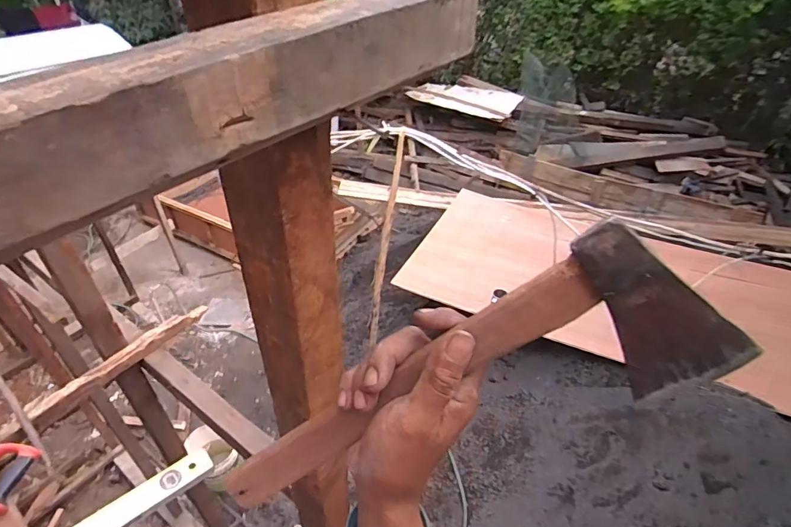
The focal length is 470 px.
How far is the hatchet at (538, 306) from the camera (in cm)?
30.7
